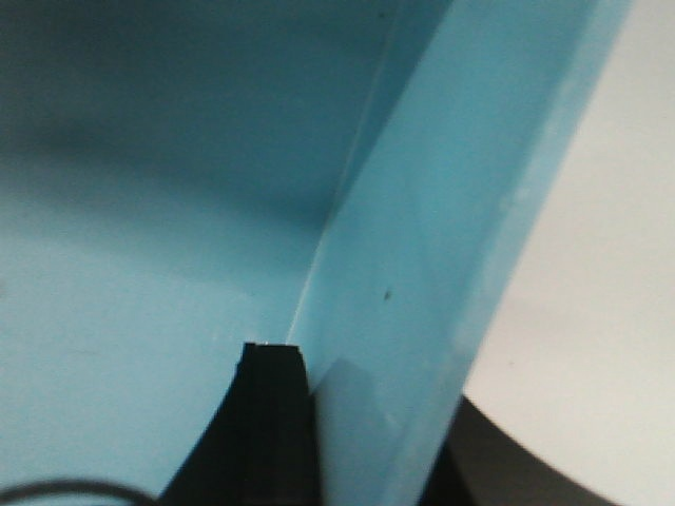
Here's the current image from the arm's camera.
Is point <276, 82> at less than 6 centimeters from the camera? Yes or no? No
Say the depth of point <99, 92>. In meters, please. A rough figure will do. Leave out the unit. 0.14
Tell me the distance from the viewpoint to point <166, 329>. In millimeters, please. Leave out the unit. 164
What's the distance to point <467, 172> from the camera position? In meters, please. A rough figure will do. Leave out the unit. 0.07
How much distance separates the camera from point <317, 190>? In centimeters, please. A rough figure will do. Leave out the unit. 16
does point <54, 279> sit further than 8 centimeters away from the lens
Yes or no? Yes
